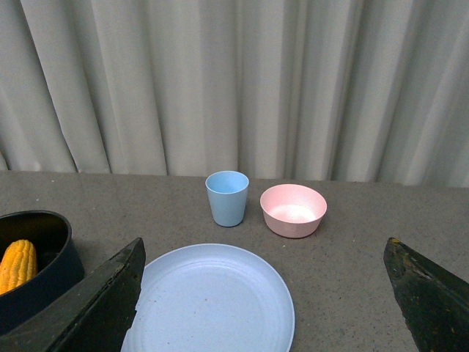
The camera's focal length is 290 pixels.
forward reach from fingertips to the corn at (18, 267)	0.212 metres.
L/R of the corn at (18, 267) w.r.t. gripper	Left.
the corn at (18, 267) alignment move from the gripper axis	Left: 0.312 metres, down: 0.240 metres.
